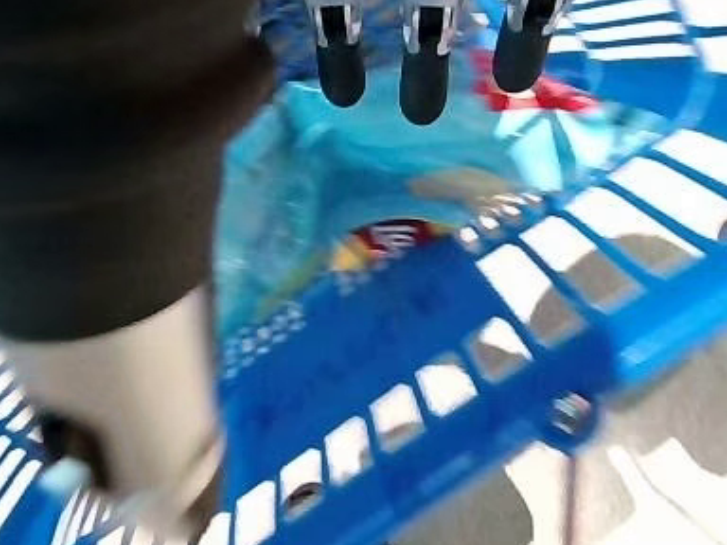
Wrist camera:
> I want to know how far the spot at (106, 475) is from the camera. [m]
About 0.114 metres
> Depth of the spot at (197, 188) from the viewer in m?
About 0.077 metres
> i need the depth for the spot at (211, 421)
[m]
About 0.121 metres
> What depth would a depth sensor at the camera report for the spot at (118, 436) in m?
About 0.107 metres
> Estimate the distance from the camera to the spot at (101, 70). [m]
About 0.058 metres
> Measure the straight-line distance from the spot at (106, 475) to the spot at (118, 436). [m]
About 0.012 metres
